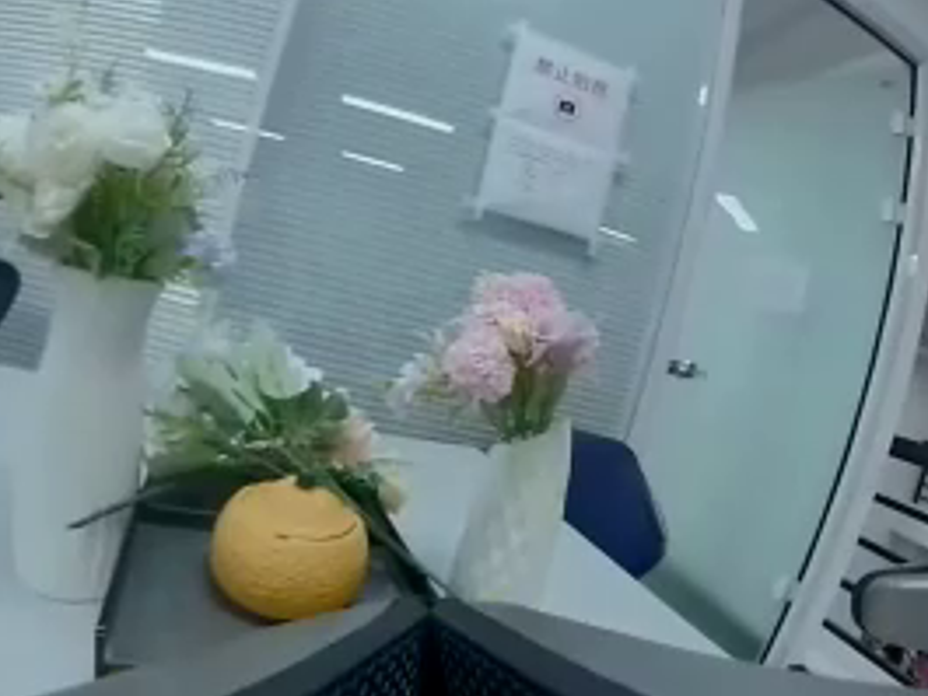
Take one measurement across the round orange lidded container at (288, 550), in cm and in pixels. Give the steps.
Physical size ≈ 9.5 cm
Opposite edges: (208, 549), (369, 549)
Size in the image = 369 − 208 = 161 px
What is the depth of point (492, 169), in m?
1.226
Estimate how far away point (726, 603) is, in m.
1.673
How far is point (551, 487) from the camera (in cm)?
35.6
